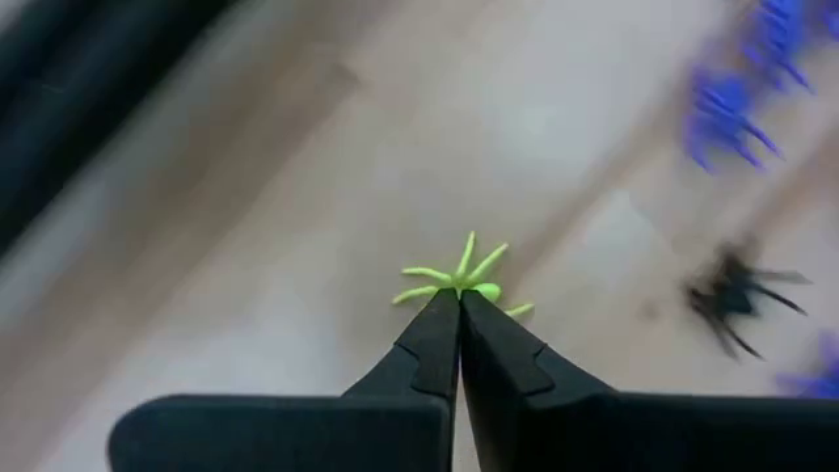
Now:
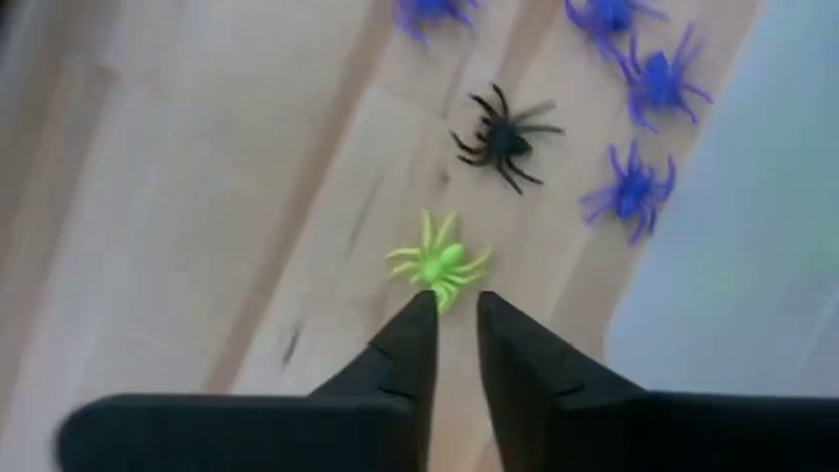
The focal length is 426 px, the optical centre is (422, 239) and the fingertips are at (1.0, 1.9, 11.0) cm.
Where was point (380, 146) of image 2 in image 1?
[599, 257]
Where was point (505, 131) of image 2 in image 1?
[739, 287]
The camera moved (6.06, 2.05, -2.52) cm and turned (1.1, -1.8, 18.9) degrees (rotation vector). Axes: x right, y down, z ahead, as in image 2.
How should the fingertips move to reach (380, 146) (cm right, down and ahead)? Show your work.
Same point in image 1: (599, 257)
Lens distortion: small
With the camera's turn undone = (599, 257) rotated by (-1.1, 1.8, -18.9) degrees = (612, 204)
Parallax in x = 612 - 380 = 232 px
Pixels from centre = 612 - 422 = 190 px
Depth = (focal length * move right - pixels from centre * move ahead) / parallax = (426 * 6.06 - 190 * (-2.52)) / 232 = (2581.56 - (-478.8)) / 232 = 3060.36 / 232 = 13.2 cm
Right of the camera = (x - centre x) * depth / focal length = (380 - 422) * 13.2 / 426 = -1.3 cm
Down from the camera = (y - centre y) * depth / focal length = (146 - 239) * 13.2 / 426 = -2.9 cm
Offset = (right, down, depth) - fingertips = (-1.3, -2.9, 13.2) - (1.0, 1.9, 11.0) = (-2.3, -4.8, 2.2) cm
Would the fingertips close on that exact spot? no
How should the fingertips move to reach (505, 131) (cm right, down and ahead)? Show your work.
Same point in image 1: (739, 287)
Lens distortion: small
With the camera's turn undone = (739, 287) rotated by (-1.1, 1.8, -18.9) degrees = (760, 186)
Parallax in x = 760 - 505 = 255 px
Pixels from centre = 760 - 422 = 338 px
Depth = (focal length * move right - pixels from centre * move ahead) / parallax = (426 * 6.06 - 338 * (-2.52)) / 255 = (2581.56 - (-851.76)) / 255 = 3433.32 / 255 = 13.5 cm
Right of the camera = (x - centre x) * depth / focal length = (505 - 422) * 13.5 / 426 = 2.6 cm
Down from the camera = (y - centre y) * depth / focal length = (131 - 239) * 13.5 / 426 = -3.4 cm
Offset = (right, down, depth) - fingertips = (2.6, -3.4, 13.5) - (1.0, 1.9, 11.0) = (1.6, -5.3, 2.5) cm
Would the fingertips close on that exact spot? no
